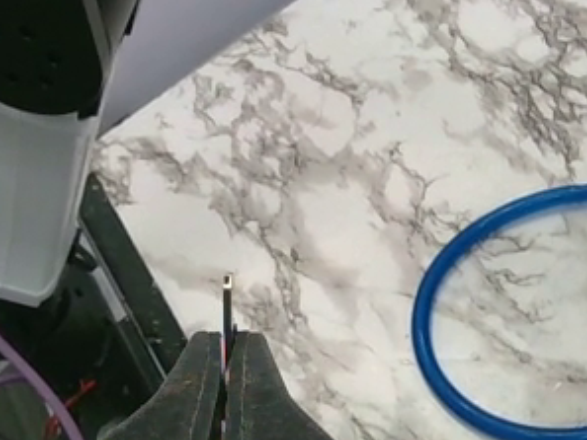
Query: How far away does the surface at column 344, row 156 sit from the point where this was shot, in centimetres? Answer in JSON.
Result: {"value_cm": 63.0}
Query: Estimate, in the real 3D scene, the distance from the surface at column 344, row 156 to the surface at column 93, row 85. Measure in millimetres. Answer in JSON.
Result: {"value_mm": 360}
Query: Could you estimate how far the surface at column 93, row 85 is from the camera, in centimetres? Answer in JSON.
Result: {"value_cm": 28.8}
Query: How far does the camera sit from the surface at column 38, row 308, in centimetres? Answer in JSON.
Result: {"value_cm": 49.5}
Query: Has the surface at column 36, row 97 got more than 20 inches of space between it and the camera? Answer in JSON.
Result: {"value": false}
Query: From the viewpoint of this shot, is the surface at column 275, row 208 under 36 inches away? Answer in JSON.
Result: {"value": true}
